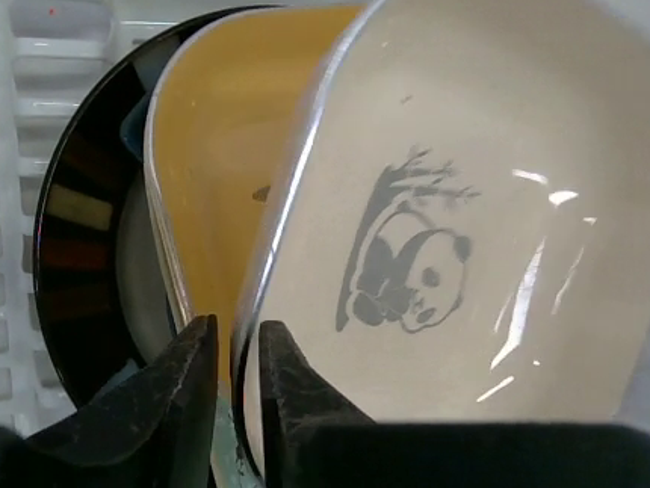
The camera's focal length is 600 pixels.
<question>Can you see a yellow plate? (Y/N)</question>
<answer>Y</answer>
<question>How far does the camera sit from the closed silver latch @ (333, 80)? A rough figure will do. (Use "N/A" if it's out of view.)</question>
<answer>N/A</answer>
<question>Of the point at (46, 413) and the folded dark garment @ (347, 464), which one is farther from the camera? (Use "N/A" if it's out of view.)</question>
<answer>N/A</answer>
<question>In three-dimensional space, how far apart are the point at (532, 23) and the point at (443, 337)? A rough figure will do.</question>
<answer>105 mm</answer>
